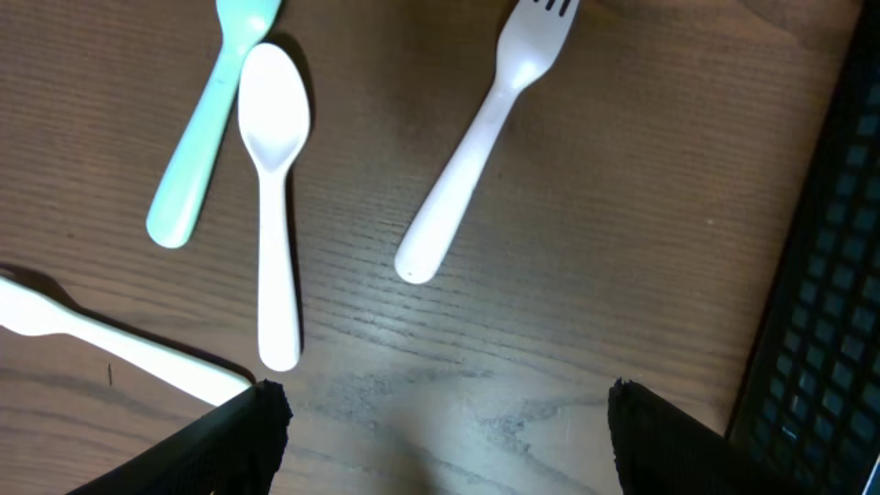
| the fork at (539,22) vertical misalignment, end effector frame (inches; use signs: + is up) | +3.0 |
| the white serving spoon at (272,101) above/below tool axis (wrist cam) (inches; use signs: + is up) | +1.7 |
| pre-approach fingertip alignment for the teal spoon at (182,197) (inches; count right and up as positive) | (-4.9, +0.0) |
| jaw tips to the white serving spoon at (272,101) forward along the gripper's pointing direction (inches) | 5.4 |
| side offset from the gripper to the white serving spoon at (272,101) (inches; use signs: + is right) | -3.0 |
